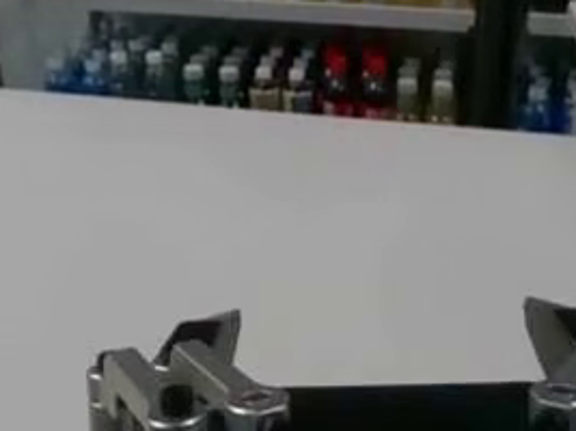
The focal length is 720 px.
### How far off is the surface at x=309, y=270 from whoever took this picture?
Roughly 17.6 in.

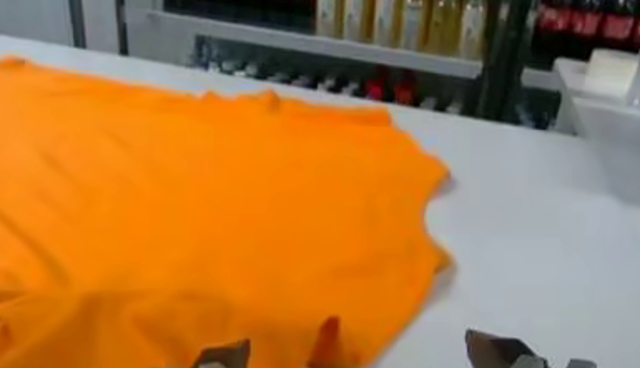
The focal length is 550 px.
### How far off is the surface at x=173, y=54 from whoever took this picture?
Roughly 71.9 in.

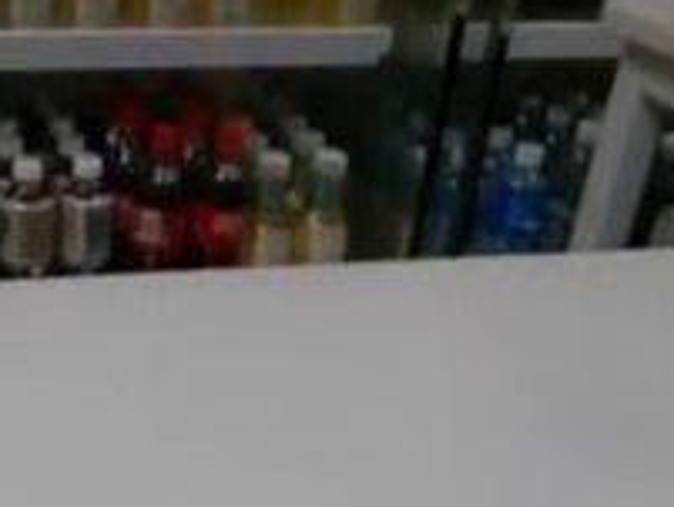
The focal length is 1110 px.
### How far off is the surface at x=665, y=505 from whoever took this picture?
Roughly 14.9 in.

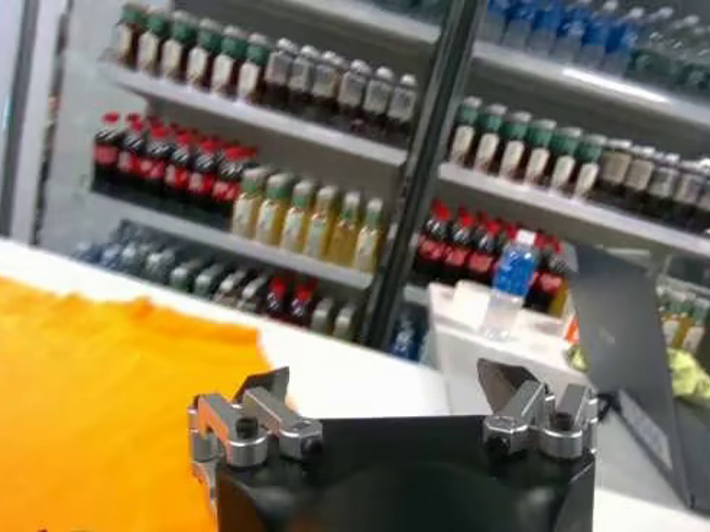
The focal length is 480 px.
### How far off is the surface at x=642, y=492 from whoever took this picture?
Roughly 15.4 in.

